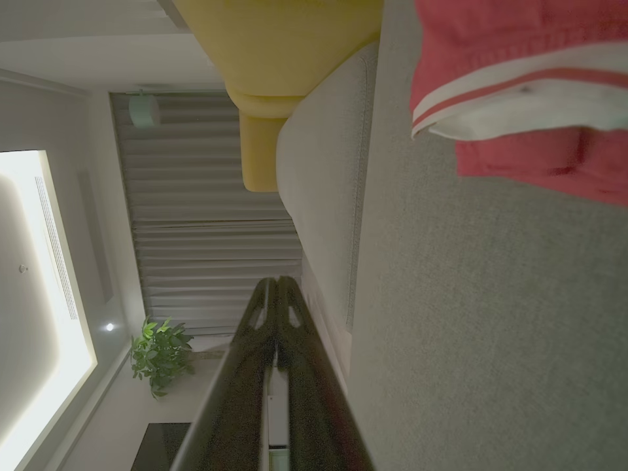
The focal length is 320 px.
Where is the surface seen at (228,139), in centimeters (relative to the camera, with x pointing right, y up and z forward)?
(-95.3, 107.3, 359.1)

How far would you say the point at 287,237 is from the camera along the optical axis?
397.1 centimetres

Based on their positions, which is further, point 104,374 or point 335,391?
point 104,374

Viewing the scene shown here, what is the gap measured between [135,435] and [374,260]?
10.831 feet

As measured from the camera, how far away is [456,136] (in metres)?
0.16

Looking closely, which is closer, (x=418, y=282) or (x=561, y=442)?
(x=561, y=442)

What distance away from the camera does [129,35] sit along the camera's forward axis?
5.140ft

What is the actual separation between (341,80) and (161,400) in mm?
3451

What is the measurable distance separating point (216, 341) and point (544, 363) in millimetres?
4333

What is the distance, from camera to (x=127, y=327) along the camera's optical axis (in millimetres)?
3833

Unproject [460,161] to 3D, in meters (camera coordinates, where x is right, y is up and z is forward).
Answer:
(0.077, 0.039, 0.185)

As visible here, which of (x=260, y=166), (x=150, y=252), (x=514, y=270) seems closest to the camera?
(x=514, y=270)

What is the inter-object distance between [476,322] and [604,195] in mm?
90

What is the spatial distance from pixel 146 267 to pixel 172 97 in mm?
1996

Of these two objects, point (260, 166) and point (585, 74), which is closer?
point (585, 74)

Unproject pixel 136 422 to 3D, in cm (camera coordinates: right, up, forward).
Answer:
(-166.0, -176.2, 270.0)

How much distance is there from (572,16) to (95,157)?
406.7cm

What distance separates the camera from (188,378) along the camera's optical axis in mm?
3298

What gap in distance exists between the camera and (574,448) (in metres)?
0.13

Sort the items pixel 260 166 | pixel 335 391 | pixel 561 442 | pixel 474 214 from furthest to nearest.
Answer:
pixel 260 166 > pixel 474 214 > pixel 561 442 > pixel 335 391

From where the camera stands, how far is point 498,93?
128 millimetres

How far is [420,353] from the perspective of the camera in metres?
0.24

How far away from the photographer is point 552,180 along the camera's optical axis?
143 mm
